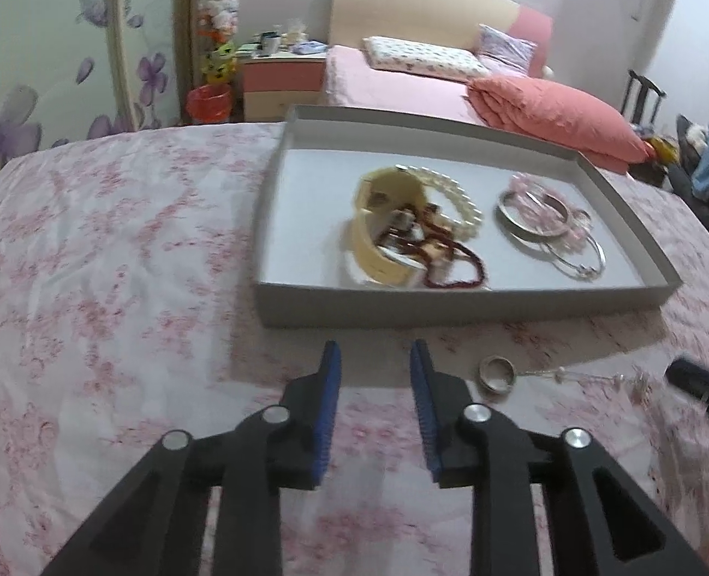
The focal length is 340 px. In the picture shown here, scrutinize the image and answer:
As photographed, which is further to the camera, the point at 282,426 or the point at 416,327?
the point at 416,327

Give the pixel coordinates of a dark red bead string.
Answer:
(458, 263)

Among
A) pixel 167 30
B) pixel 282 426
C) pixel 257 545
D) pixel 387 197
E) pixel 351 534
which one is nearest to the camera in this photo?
pixel 257 545

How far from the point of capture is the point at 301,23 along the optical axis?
150.1 centimetres

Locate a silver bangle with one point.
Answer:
[532, 220]

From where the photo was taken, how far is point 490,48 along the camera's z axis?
1552 mm

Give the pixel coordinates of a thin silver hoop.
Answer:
(585,256)

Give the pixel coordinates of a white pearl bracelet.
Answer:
(454,194)

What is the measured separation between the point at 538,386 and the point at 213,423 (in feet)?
0.546

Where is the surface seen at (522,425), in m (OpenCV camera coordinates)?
(0.083, 0.071, 0.145)

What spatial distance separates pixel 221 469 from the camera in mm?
67

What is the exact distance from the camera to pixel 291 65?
1.458 meters

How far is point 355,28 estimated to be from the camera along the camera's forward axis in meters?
1.526

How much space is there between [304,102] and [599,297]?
1841 mm

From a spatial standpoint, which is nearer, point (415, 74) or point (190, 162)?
point (190, 162)

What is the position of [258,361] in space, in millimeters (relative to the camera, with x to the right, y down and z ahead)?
(-47, 36, 155)

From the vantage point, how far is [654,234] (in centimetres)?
28.6

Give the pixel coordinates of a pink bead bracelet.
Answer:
(534, 187)

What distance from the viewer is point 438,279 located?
19.9 centimetres

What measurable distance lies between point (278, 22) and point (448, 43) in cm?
105.5

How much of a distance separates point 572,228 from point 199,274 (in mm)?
286

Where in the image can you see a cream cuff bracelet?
[371, 220]

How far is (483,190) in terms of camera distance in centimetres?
27.1
